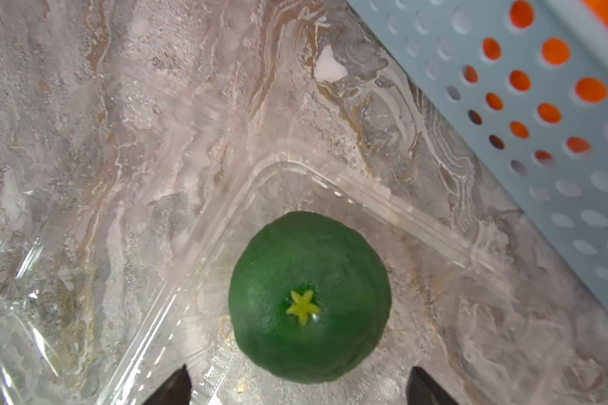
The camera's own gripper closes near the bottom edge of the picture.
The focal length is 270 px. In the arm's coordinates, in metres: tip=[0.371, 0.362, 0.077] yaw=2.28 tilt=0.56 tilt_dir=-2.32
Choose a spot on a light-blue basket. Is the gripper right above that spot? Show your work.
Light-blue basket: pixel (595, 196)
Where the gripper would land: (298, 366)
Offset right in the image ≈ 0.112 m
Offset up in the image ≈ 0.065 m
Image right, in the arm's axes = (cos(yaw), sin(yaw)) = (cos(2.28), sin(2.28)) = (-0.651, 0.759)
Image up, in the arm's axes = (-sin(yaw), cos(yaw)) = (-0.759, -0.651)
Move = offset right · image right + offset up · image up = 0.112 · (-0.651, 0.759) + 0.065 · (-0.759, -0.651) = (-0.122, 0.043) m
New position = tip + move = (0.371, 0.362) + (-0.122, 0.043) = (0.249, 0.405) m
Distance to move = √((-0.122)² + 0.043²) = 0.129 m
Lined up (within 0.02 m)? 0.129 ≥ 0.02, so no
